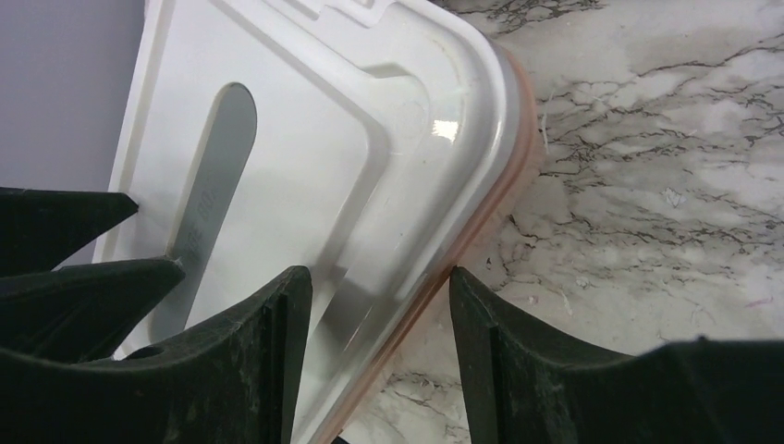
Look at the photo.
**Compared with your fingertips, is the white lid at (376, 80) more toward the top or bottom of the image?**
top

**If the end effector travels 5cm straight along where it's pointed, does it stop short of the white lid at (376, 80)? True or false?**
false

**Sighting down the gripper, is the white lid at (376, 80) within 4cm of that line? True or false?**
false

